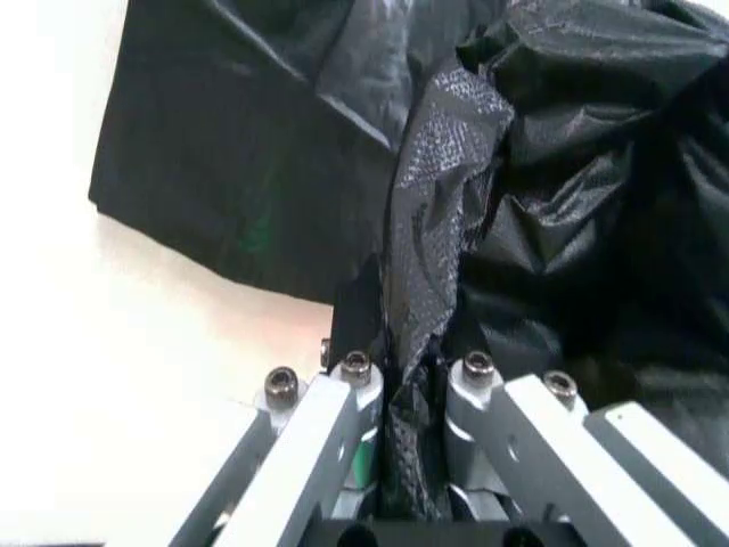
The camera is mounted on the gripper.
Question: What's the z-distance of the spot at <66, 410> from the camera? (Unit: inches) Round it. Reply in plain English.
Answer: Maybe 13 in.

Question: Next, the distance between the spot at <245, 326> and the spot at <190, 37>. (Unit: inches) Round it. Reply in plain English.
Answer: It's about 8 in.

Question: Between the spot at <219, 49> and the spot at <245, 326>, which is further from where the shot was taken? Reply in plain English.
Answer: The spot at <245, 326> is more distant.

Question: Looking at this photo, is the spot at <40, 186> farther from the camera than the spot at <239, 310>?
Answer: no

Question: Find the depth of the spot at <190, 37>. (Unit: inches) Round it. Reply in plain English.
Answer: 8 in from the camera.

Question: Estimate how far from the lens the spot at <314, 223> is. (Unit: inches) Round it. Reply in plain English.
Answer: It's roughly 11 in from the lens.

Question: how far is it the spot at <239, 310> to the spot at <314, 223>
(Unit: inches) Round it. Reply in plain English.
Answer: Approximately 5 in.

